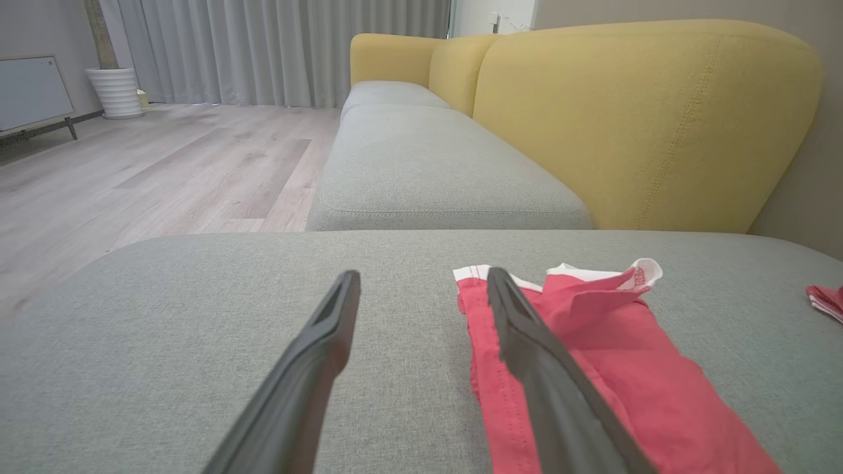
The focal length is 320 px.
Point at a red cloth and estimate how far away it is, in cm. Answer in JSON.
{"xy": [689, 432], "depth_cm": 13.9}
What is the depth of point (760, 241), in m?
0.50
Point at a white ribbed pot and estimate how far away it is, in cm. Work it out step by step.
Location: (112, 81)
Endpoints: (98, 95), (136, 87)
Span in the image = √((136 - 98)² + (95 - 87)²) = 39 px
True span ≈ 28.3 cm
Depth = focal length · true span / span in the image = 320 · 28.3 / 39 = 232.2 cm
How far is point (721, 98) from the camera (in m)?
0.49
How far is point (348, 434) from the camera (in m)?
0.19
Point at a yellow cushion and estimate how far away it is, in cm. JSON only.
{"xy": [656, 109], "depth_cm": 55.1}
